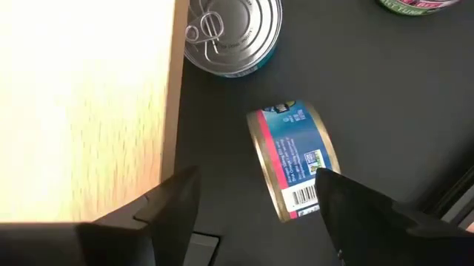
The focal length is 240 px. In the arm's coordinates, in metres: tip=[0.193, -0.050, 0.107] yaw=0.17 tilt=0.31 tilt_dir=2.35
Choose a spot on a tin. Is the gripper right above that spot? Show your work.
Tin: at (289, 132)
Where the gripper would land: (265, 161)
Gap right in the picture ≈ 0.014 m
Gap up in the picture ≈ 0.017 m
Picture right, in the arm's axes = (cos(yaw), sin(yaw)) = (cos(0.17), sin(0.17)) = (0.986, 0.169)
Picture up, in the arm's axes = (-sin(yaw), cos(yaw)) = (-0.169, 0.986)
Move = gap right × picture right + gap up × picture up = 0.014 × (0.986, 0.169) + 0.017 × (-0.169, 0.986) = (0.011, 0.019) m
Goal = tip + move = (0.193, -0.050) + (0.011, 0.019) = (0.204, -0.031) m
Distance to move = √(0.011² + 0.019²) = 0.022 m
Lined up (within 0.02 m)? 0.022 ≥ 0.02, so no
